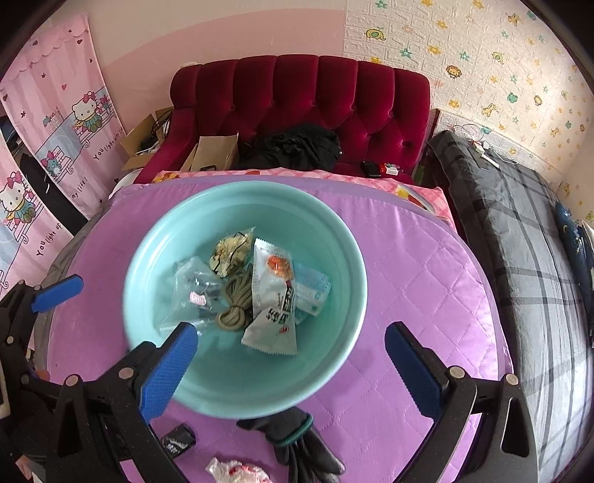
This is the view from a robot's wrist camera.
**How far back from the lens is pixel (484, 218)? A rough figure will do.**
65 cm

**How far back from the lens is pixel (274, 122)? A rough figure will do.**
90 cm

**How far back from the lens is pixel (253, 414)? A rough figure will do.**
15 cm

**How far back from the lens is pixel (416, 168)? A rough figure will do.**
119 cm

